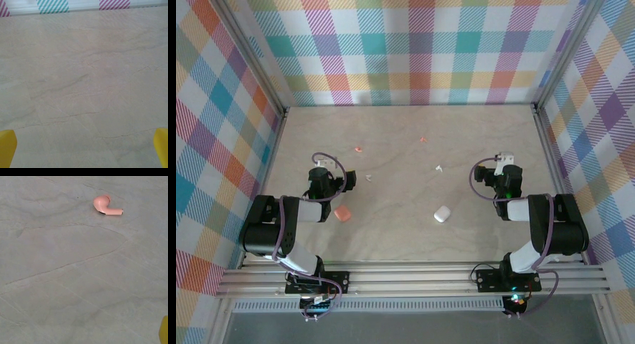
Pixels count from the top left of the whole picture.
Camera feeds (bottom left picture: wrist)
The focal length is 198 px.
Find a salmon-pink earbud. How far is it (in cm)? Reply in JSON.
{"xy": [105, 204], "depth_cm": 20.3}
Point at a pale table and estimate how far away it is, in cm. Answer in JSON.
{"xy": [1, 262], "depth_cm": 16.5}
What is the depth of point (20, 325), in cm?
13.7
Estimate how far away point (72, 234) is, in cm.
18.8
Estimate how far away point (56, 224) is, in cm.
19.4
